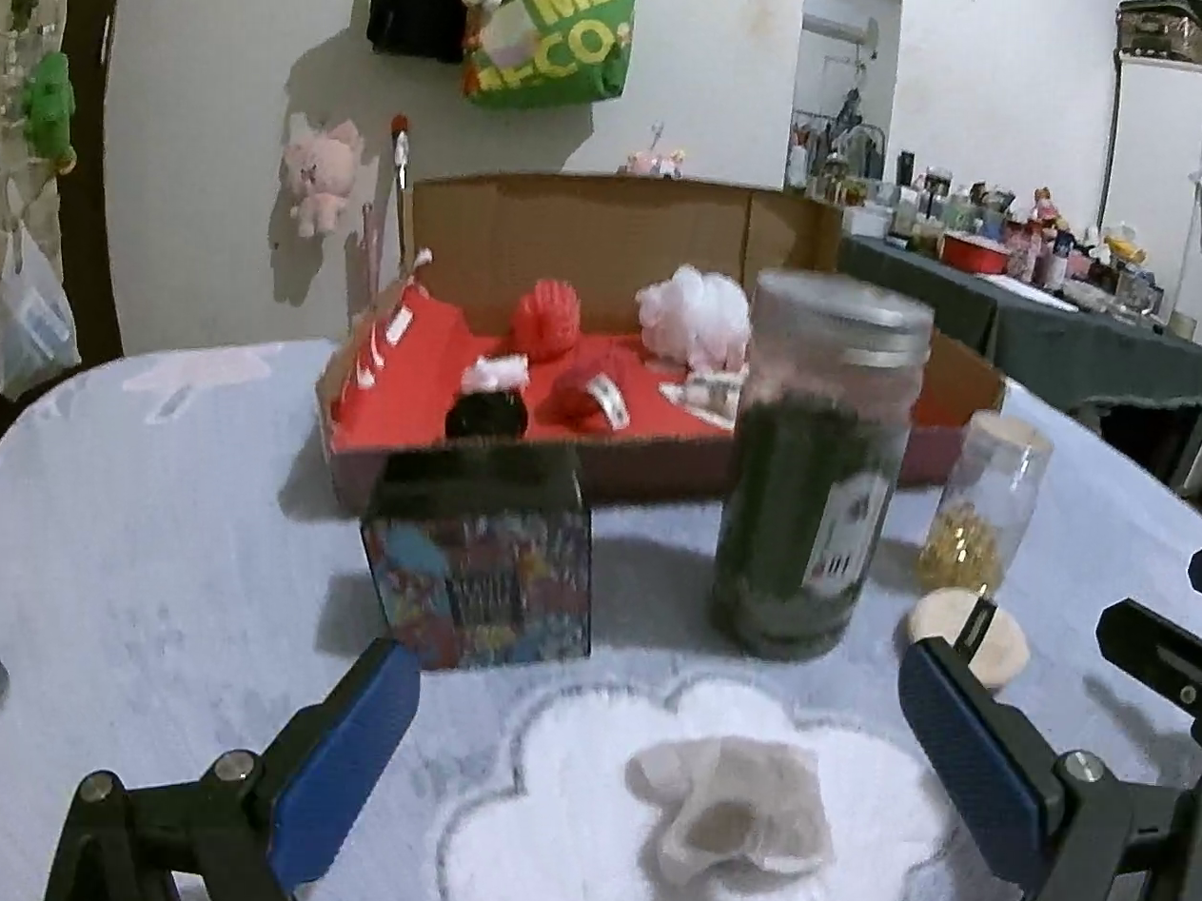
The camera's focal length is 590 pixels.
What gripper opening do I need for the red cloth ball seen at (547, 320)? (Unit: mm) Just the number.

49

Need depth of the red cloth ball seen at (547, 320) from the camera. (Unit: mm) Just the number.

400

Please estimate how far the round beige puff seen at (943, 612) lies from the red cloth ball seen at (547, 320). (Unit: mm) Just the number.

317

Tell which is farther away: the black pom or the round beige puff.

black pom

